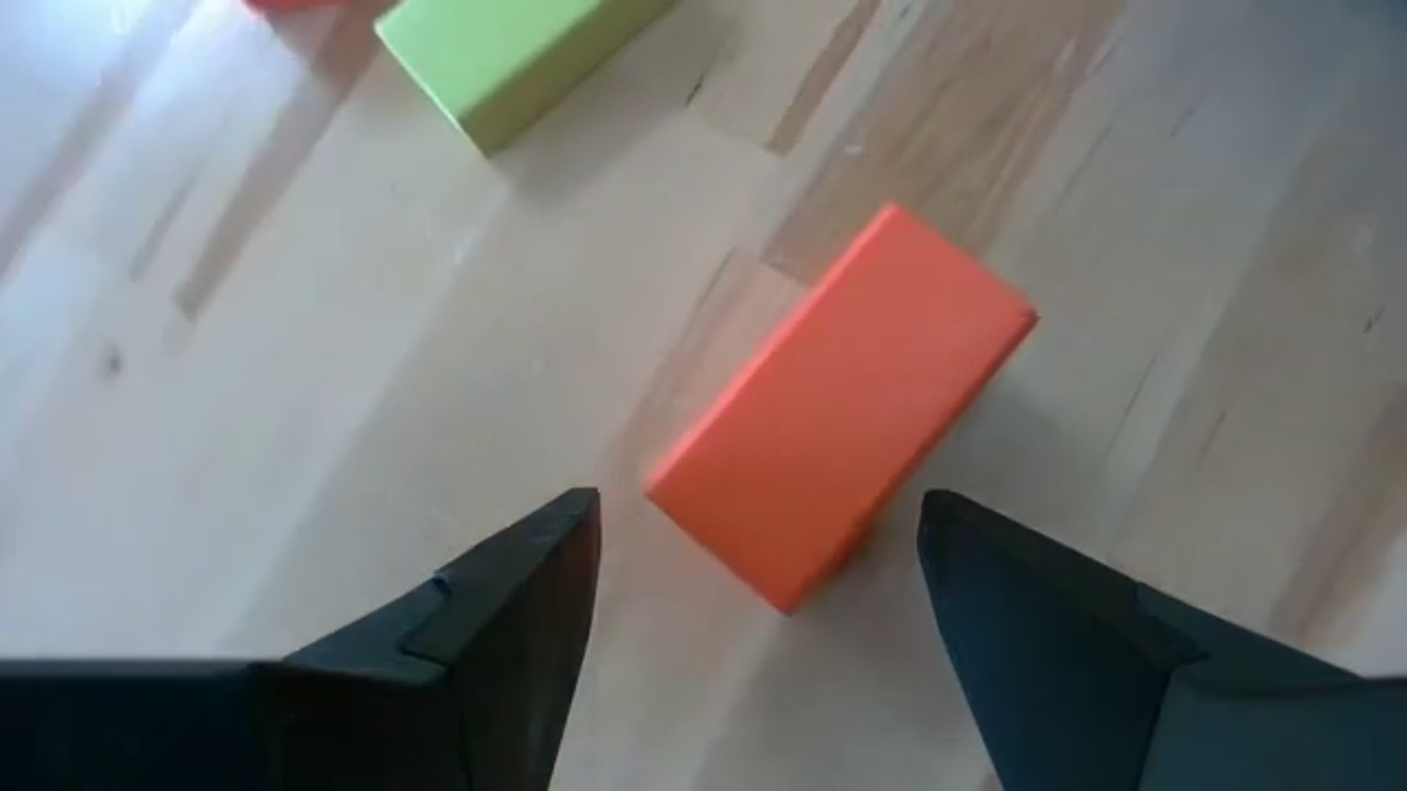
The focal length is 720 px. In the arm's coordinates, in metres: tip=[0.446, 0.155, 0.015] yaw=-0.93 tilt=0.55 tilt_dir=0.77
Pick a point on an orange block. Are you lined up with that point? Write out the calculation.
Orange block: pixel (843, 405)
Going straight down, the gripper lands at: (773, 526)
Gap right in the image: about 0.010 m
Gap up in the image: about 0.017 m
Image right, in the arm's axes = (cos(yaw), sin(yaw)) = (cos(-0.93), sin(-0.93)) = (0.598, -0.802)
Image up, in the arm's axes = (-sin(yaw), cos(yaw)) = (0.802, 0.598)
Move = gap right * image right + gap up * image up = 0.010 * (0.598, -0.802) + 0.017 * (0.802, 0.598) = (0.020, 0.002) m
New position = tip + move = (0.446, 0.155) + (0.020, 0.002) = (0.466, 0.157) m
Length of the move = sqrt(0.020^2 + 0.002^2) = 0.02010 m
Lined up (within 0.02 m)? 0.02010 >= 0.02, so no
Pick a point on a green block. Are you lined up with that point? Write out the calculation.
Green block: pixel (519, 53)
Going straight down, the gripper lands at: (773, 526)
Gap right in the image: about -0.047 m
Gap up in the image: about 0.090 m
Image right, in the arm's axes = (cos(yaw), sin(yaw)) = (cos(-0.93), sin(-0.93)) = (0.598, -0.802)
Image up, in the arm's axes = (-sin(yaw), cos(yaw)) = (0.802, 0.598)
Move = gap right * image right + gap up * image up = -0.047 * (0.598, -0.802) + 0.090 * (0.802, 0.598) = (0.044, 0.092) m
New position = tip + move = (0.446, 0.155) + (0.044, 0.092) = (0.490, 0.247) m
Length of the move = sqrt(0.044^2 + 0.092^2) = 0.102 m
Lined up (within 0.02 m)? 0.102 >= 0.02, so no
